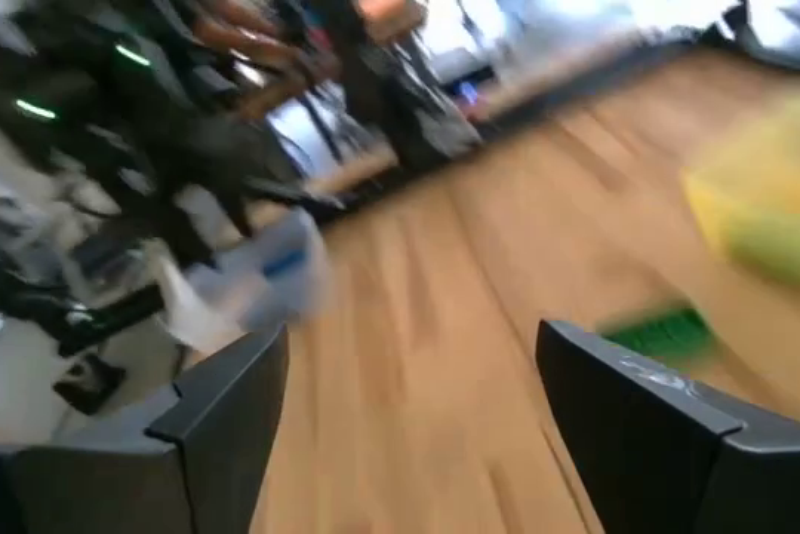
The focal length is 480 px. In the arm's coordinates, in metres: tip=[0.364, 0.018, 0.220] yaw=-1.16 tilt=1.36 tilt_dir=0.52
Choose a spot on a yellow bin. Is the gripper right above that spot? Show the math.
Yellow bin: at (772, 184)
Where the gripper would land: below the picture
Offset right in the picture ~ 0.225 m
Offset up in the picture ~ 0.262 m
Picture right, in the arm's axes = (cos(yaw), sin(yaw)) = (cos(-1.16), sin(-1.16)) = (0.399, -0.917)
Picture up, in the arm's axes = (-sin(yaw), cos(yaw)) = (0.917, 0.399)
Move = offset right * picture right + offset up * picture up = 0.225 * (0.399, -0.917) + 0.262 * (0.917, 0.399) = (0.330, -0.102) m
New position = tip + move = (0.364, 0.018) + (0.330, -0.102) = (0.694, -0.084) m
Length of the move = sqrt(0.330**2 + (-0.102)**2) = 0.345 m
Lined up (within 0.02 m)? 0.345 >= 0.02, so no
